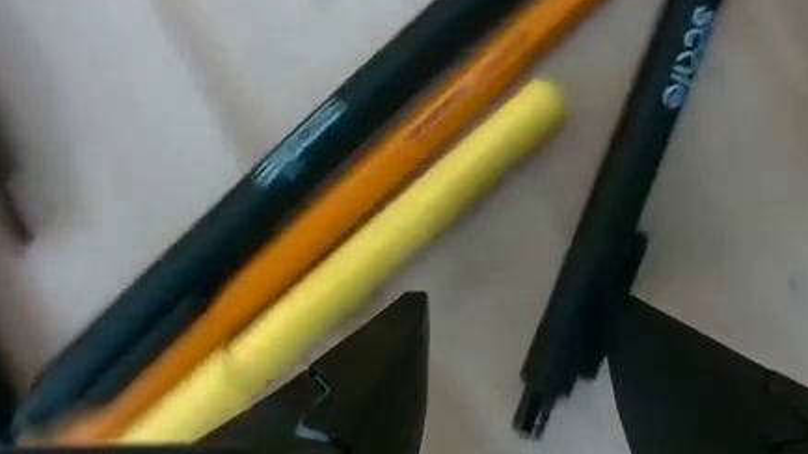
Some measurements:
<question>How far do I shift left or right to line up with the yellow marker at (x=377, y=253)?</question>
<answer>left by 26 millimetres</answer>
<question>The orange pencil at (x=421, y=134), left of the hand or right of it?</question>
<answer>left</answer>
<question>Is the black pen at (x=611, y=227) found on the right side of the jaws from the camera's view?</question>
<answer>yes</answer>
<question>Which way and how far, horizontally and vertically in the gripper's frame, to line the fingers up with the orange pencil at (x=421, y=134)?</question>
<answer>left by 18 millimetres; up by 31 millimetres</answer>
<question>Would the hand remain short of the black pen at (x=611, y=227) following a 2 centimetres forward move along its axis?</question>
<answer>no</answer>
